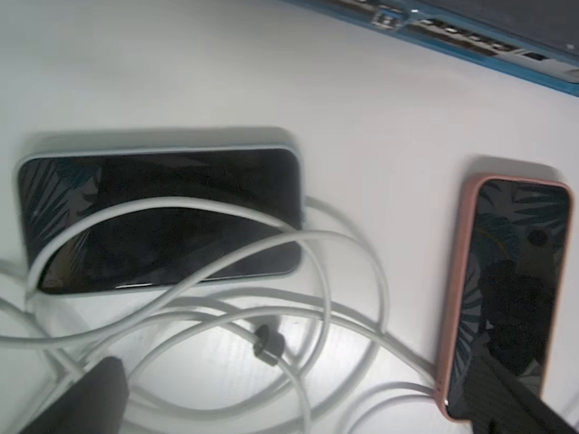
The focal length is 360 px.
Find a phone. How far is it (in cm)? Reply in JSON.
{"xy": [514, 211], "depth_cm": 22.4}
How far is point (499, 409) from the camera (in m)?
0.079
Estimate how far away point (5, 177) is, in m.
0.189
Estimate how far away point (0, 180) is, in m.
0.188
